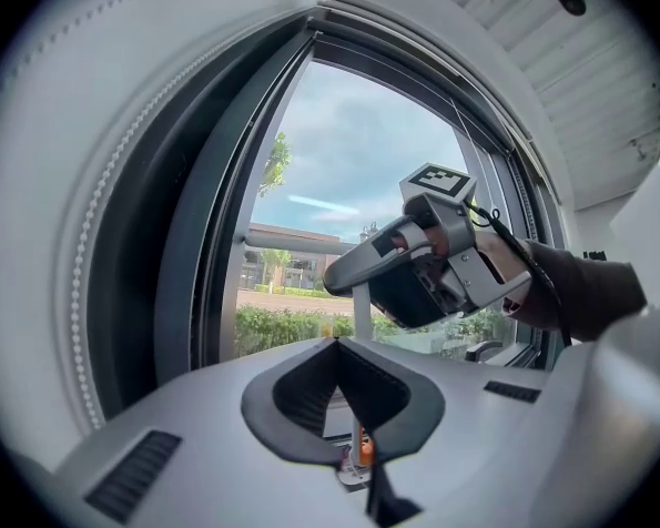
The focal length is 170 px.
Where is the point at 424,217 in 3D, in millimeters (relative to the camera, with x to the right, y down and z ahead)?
(86, -42, 138)

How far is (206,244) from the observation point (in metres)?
0.105

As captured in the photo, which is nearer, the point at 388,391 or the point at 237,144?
the point at 388,391

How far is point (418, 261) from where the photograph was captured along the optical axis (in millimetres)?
148

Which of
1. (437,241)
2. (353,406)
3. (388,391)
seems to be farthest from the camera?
(437,241)

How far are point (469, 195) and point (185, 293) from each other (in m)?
0.245

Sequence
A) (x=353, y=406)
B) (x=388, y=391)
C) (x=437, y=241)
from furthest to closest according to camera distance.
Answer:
1. (x=437, y=241)
2. (x=353, y=406)
3. (x=388, y=391)

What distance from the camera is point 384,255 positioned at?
13.7 cm

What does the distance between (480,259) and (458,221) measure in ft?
0.124

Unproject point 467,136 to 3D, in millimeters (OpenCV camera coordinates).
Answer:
(505, -464, 412)

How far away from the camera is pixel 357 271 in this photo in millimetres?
141

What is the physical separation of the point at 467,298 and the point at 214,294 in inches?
7.74

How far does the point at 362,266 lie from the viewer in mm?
141

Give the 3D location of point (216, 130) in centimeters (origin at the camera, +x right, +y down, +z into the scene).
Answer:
(-9.4, -10.9, 10.0)

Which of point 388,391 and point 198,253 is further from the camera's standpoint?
point 198,253

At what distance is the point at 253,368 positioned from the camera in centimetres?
6.8

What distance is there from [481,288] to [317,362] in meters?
0.133

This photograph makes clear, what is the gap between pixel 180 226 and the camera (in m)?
0.090

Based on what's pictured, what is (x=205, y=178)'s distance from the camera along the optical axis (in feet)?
0.324

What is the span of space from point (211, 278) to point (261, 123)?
15.8cm

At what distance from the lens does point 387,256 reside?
0.135m

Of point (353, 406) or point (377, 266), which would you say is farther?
point (377, 266)

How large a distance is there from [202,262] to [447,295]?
7.78 inches
